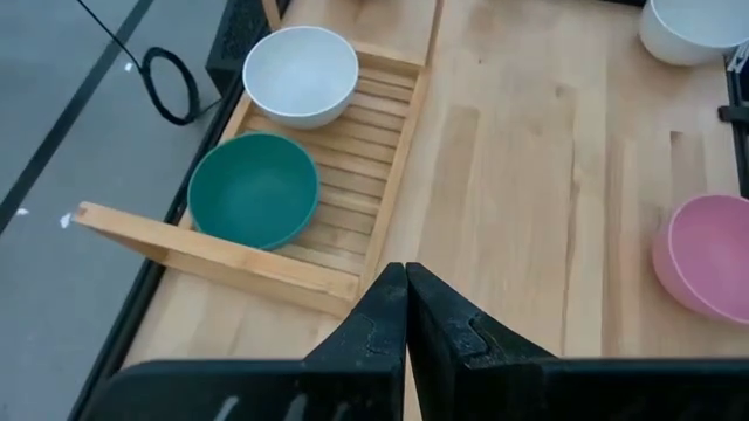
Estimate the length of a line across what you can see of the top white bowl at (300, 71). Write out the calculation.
Real size ≈ 14.4 cm
Edges: (267, 38), (341, 112)
Size in the image = √((341 − 267)² + (112 − 38)²) = 105 px
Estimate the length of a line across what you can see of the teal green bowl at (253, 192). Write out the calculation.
Real size ≈ 14.8 cm
Edges: (195, 172), (316, 205)
Size in the image = √((316 − 195)² + (205 − 172)²) = 125 px
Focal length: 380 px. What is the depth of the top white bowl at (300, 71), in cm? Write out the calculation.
Depth = focal length × real size ÷ size in the image = 380 × 14.4 ÷ 105 = 52.1 cm
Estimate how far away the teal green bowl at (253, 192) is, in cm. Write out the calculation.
Depth = focal length × real size ÷ size in the image = 380 × 14.8 ÷ 125 = 45.0 cm
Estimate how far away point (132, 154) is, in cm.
146.6
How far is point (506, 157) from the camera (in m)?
0.542
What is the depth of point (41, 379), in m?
1.164
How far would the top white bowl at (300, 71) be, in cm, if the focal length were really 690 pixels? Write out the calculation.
Depth = focal length × real size ÷ size in the image = 690 × 14.4 ÷ 105 = 94.6 cm
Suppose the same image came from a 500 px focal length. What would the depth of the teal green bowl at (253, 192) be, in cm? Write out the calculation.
Depth = focal length × real size ÷ size in the image = 500 × 14.8 ÷ 125 = 59.2 cm
